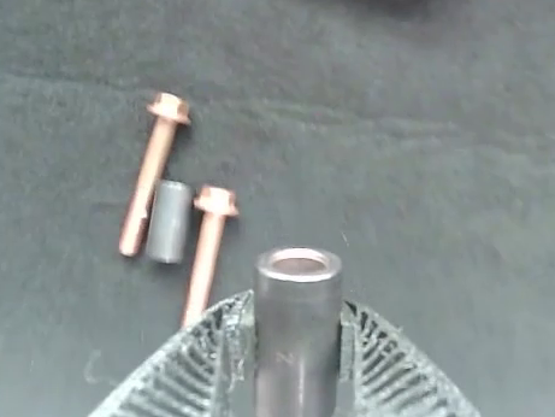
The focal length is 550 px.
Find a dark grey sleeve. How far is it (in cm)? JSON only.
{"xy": [297, 344], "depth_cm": 11.4}
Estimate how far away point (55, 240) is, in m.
0.28
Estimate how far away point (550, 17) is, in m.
0.25
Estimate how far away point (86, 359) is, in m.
0.28
